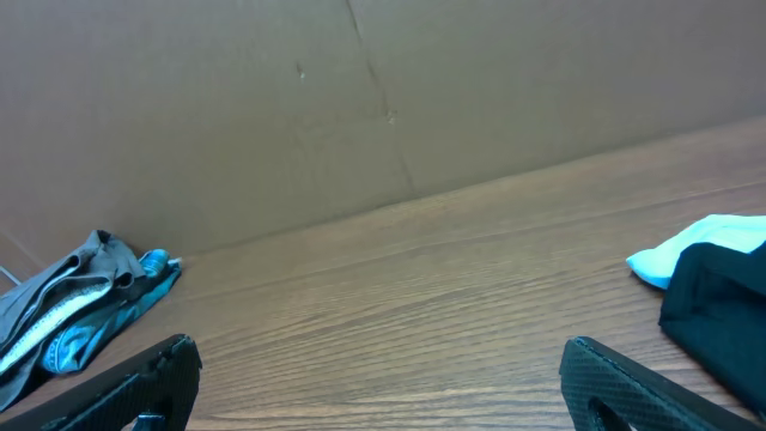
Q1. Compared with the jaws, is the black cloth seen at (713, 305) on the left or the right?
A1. Aligning the TCP with the black cloth seen at (713, 305) requires a shift to the right.

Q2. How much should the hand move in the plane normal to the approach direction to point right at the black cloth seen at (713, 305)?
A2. In the tool frame, pointing the fingers straight at the black cloth seen at (713, 305) calls for a shift of 23.3 cm right and 9.9 cm down.

